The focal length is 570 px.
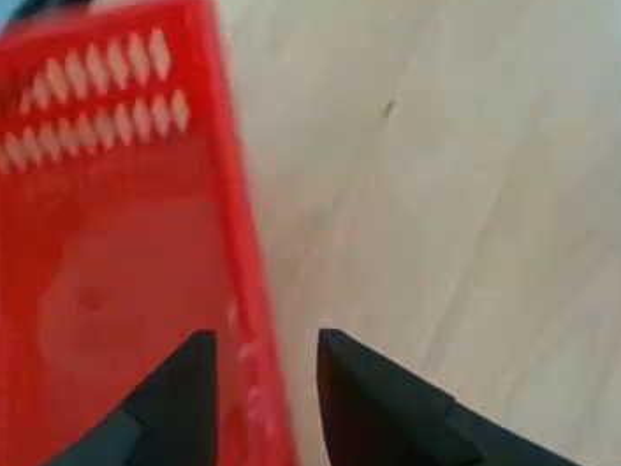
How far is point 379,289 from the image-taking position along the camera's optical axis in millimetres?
180

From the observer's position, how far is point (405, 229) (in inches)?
7.47

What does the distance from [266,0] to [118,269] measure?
13.2 centimetres

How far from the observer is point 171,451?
0.198 feet

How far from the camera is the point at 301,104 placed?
21.6 cm

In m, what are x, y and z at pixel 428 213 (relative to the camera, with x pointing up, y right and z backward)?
(0.006, 0.037, -0.192)

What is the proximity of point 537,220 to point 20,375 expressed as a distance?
0.552 ft

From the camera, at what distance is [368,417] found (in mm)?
85

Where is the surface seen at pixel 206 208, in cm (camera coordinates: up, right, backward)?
(0.8, -3.5, -18.9)

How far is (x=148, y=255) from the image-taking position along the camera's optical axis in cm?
18.3

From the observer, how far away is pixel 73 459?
0.056 meters

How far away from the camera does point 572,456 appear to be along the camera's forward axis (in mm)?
157

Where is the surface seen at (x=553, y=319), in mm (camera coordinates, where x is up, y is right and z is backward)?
(-25, 68, -174)

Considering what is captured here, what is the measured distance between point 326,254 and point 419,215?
0.107ft

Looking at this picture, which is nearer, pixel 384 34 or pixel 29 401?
pixel 29 401

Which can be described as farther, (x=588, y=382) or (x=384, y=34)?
(x=384, y=34)

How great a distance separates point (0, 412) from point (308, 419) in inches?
3.70

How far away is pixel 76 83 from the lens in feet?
0.571

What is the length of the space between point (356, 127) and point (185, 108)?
0.061 m

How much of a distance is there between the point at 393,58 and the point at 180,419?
0.607 feet

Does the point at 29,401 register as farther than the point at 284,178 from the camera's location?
No
